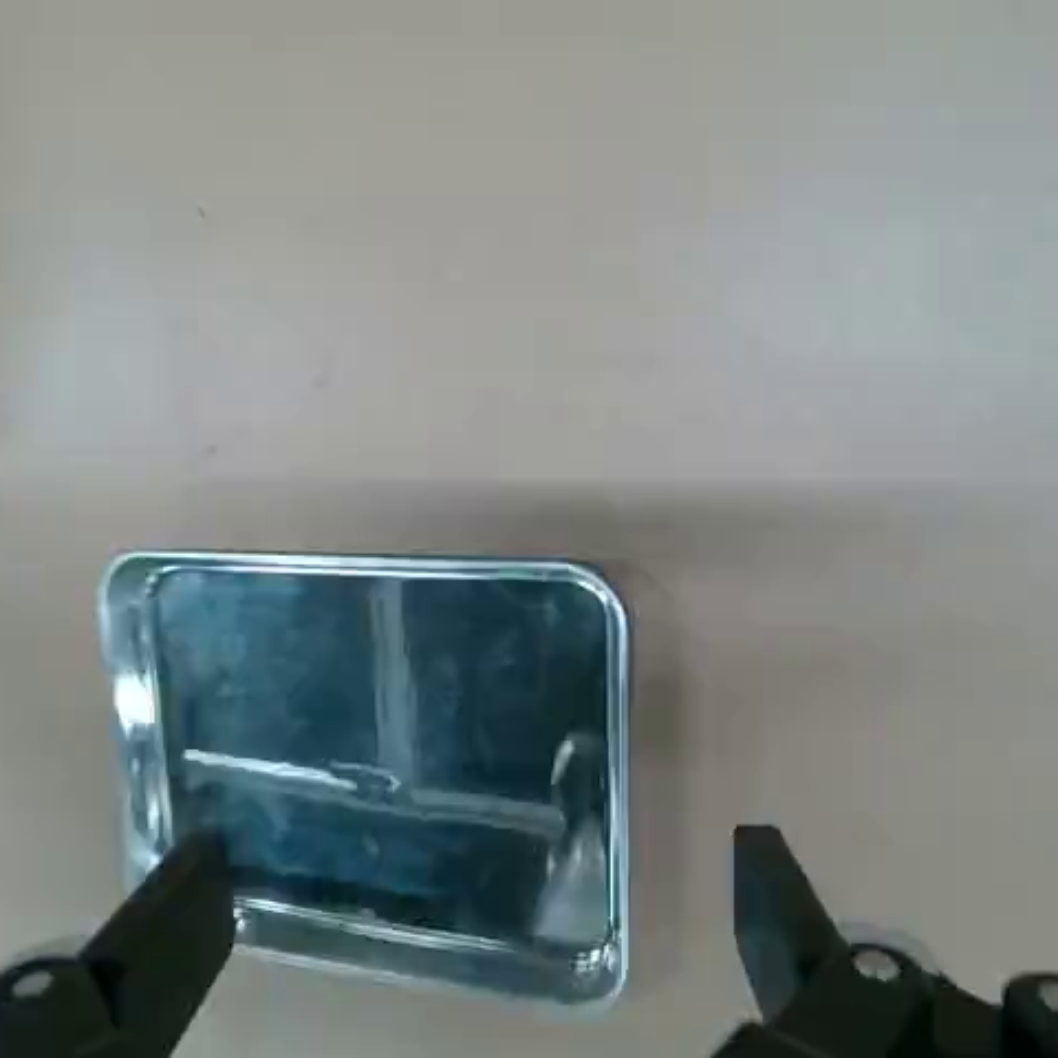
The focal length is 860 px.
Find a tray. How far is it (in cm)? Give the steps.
Position in the image: (369, 748)
Opposite edges: (360, 968), (369, 556)
Size in the image = sqrt((369 - 360)^2 + (968 - 556)^2) = 412 px
Actual size: about 20.5 cm
Depth = focal length * actual size / size in the image = 860 * 20.5 / 412 = 42.8 cm
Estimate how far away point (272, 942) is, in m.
0.43
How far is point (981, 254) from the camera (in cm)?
31.6
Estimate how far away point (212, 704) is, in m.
0.44
